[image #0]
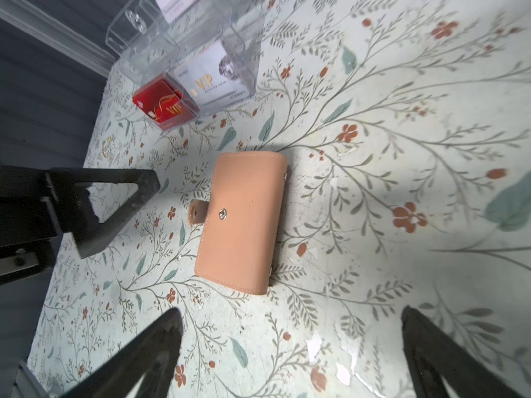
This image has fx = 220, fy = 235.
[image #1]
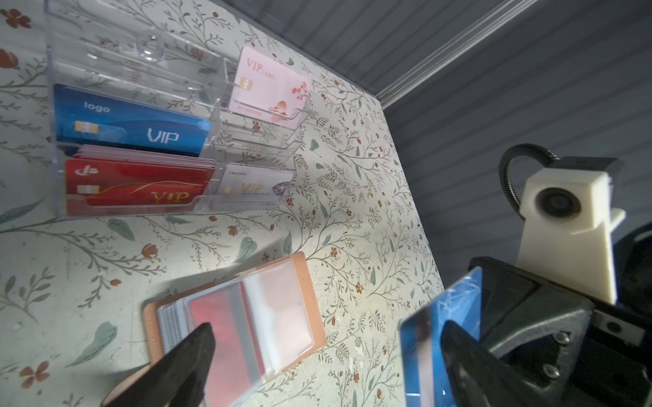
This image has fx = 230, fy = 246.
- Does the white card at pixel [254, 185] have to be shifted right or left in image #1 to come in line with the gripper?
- Right
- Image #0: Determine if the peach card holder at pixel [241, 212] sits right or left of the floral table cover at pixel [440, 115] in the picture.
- Left
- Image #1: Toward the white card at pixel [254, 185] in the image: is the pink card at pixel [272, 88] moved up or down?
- Down
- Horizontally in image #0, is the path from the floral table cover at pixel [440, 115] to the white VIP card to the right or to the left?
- Left
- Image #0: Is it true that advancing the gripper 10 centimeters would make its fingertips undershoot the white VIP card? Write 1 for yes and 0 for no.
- 1
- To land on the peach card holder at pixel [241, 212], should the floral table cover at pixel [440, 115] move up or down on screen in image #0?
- Down
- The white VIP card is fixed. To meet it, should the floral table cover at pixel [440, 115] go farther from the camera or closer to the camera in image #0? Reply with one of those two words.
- Farther
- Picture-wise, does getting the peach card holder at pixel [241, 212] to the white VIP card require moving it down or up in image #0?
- Up
